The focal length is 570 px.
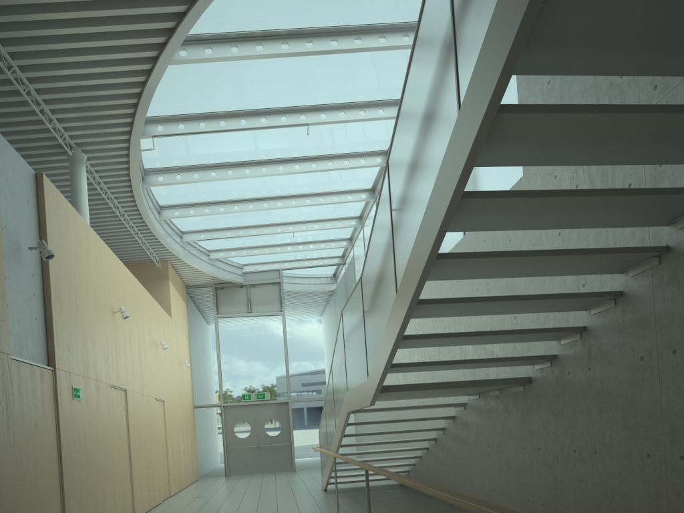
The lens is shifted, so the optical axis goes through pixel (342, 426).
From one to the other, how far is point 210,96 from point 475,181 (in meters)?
3.98

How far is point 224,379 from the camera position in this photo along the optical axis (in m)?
16.7

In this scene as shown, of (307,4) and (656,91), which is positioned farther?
(307,4)

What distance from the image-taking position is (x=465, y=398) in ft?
24.0

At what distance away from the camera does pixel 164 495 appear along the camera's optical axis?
11.5 m

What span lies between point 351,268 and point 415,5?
9.32 m

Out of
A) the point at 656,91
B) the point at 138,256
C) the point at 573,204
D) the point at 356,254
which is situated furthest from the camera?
the point at 356,254

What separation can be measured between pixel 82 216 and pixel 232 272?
8709mm

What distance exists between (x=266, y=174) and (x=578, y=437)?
7.83 meters

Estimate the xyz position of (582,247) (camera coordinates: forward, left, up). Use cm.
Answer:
(442, -188, 139)

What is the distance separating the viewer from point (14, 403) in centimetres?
500

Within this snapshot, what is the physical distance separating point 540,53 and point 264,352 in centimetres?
1498

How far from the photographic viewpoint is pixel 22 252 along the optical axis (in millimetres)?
5494

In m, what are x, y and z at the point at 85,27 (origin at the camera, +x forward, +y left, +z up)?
(5.50, 2.49, 3.87)

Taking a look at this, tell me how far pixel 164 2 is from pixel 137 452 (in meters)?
6.13

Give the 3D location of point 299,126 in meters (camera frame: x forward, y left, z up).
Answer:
(8.53, 0.64, 4.50)

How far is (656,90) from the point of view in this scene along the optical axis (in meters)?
3.51

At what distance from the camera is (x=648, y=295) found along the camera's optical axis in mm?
3709

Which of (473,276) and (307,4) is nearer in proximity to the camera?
(473,276)

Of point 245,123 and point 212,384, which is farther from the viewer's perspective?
point 212,384

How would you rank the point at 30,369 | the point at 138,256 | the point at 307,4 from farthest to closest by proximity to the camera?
the point at 138,256, the point at 307,4, the point at 30,369

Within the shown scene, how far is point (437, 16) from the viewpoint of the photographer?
2.80m

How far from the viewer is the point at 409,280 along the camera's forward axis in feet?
11.8
